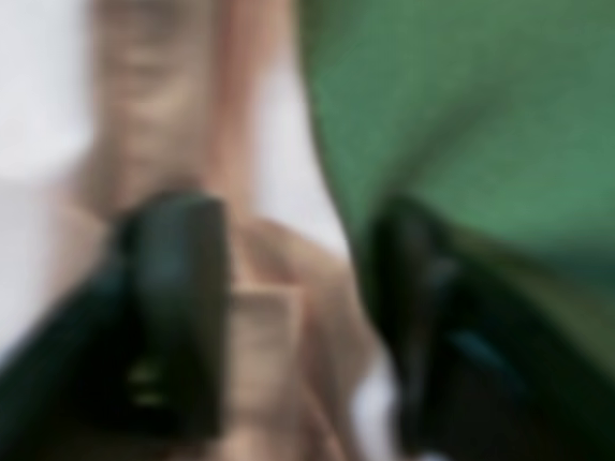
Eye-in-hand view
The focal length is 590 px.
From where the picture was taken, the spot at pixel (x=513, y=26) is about 4.7 in away.
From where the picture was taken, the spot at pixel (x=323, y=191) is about 4.2 in away.
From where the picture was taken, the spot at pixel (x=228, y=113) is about 4.3 in away.
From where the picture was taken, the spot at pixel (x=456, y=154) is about 4.6 in away.
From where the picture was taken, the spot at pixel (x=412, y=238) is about 3.7 in away.
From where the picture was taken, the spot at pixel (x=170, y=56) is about 4.4 in away.
